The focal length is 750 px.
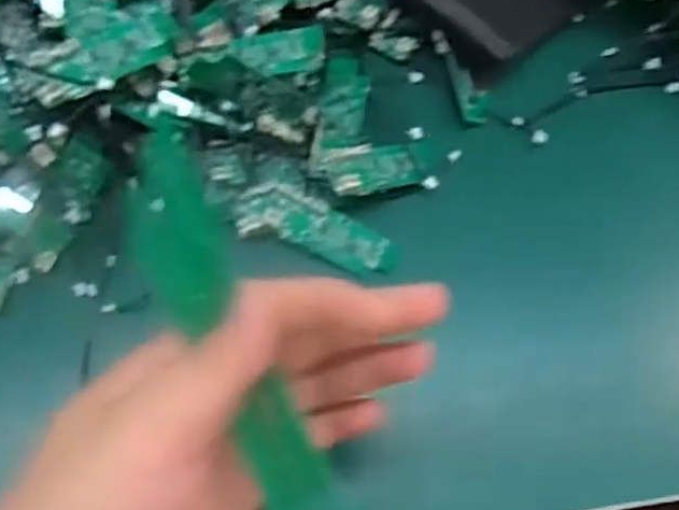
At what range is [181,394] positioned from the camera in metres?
0.21

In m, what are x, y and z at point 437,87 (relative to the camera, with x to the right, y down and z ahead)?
(0.054, -0.092, 0.414)

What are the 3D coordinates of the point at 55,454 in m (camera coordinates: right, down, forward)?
(-0.081, 0.057, 0.210)

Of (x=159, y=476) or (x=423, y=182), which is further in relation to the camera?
(x=423, y=182)

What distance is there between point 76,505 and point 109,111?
0.649 ft

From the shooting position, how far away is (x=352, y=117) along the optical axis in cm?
38.5

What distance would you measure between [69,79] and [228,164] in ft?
0.28

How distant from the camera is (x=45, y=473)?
0.21 metres

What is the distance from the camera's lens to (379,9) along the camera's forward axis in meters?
0.41

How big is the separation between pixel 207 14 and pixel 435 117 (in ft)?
0.42

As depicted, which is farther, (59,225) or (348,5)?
(348,5)

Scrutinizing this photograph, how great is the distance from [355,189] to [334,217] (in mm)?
19

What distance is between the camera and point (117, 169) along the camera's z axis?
14.11 inches

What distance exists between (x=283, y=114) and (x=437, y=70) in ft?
0.33

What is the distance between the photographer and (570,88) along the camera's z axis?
422mm

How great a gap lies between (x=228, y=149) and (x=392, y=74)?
10.6cm

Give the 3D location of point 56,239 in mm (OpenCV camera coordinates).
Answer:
(-134, -7, 349)

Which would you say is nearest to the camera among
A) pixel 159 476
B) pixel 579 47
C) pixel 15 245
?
pixel 159 476

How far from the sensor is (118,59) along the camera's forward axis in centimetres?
33.4

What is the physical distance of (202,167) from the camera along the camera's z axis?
0.36 meters

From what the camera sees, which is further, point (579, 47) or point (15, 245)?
point (579, 47)

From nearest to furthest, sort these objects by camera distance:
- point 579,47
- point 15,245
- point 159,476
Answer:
point 159,476
point 15,245
point 579,47

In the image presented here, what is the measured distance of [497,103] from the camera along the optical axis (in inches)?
16.45
